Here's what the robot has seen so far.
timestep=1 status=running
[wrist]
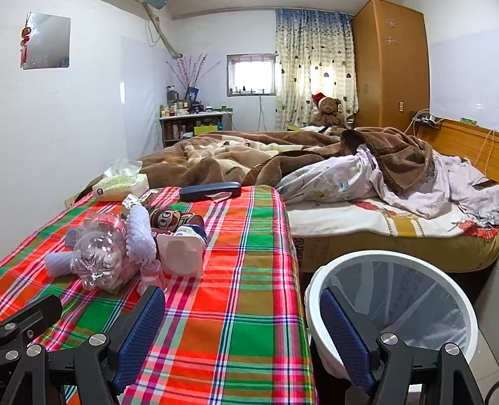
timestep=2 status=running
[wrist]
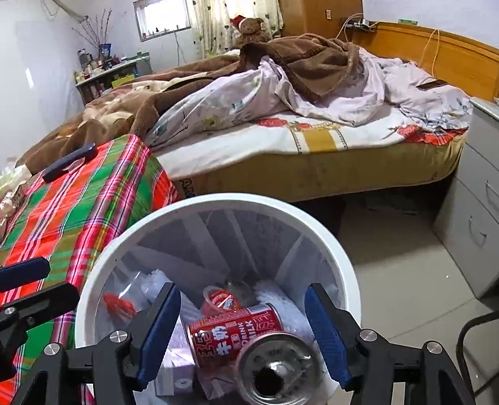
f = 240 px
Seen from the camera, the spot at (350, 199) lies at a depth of 98.4 cm.
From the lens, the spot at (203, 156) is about 60.9 cm away.
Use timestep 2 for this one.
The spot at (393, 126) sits 66.0 cm from the camera.
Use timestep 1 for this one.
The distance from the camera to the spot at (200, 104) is 268.4 cm.
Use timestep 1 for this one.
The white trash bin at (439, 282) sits 26.7 cm from the camera.
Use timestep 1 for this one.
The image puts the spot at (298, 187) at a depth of 77.7 cm.
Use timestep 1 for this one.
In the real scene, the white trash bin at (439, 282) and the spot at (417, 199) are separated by 68.2 cm, point to point.
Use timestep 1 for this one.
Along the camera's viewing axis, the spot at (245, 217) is 47.3 cm out.
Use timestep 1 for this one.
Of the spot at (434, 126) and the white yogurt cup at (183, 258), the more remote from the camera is the spot at (434, 126).
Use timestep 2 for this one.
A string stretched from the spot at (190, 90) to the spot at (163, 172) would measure 31.2 cm.
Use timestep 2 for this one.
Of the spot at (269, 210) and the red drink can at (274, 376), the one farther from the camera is the spot at (269, 210).
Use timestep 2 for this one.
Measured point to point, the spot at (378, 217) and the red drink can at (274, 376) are 93.0 cm apart.
